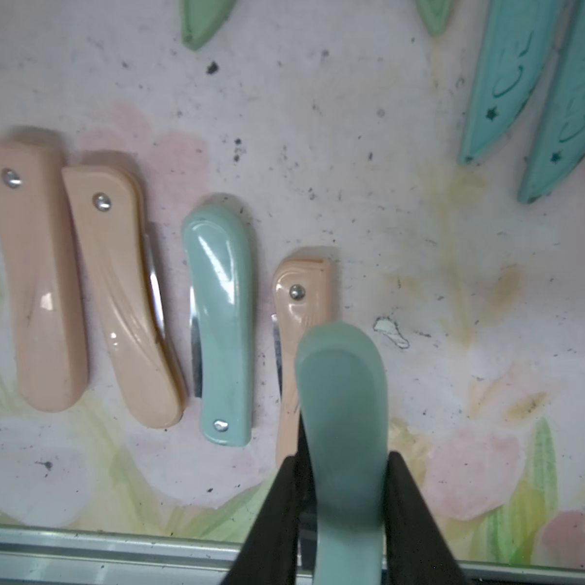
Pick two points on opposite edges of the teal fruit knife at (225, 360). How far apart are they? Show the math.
Physical size: about 9.7 cm
Endpoints: (213, 204), (232, 445)
Size in pixels = sqrt((232 - 213)^2 + (445 - 204)^2) = 242 px
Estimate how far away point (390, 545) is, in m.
0.078
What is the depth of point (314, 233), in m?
0.121
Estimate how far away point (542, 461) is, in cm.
16.3
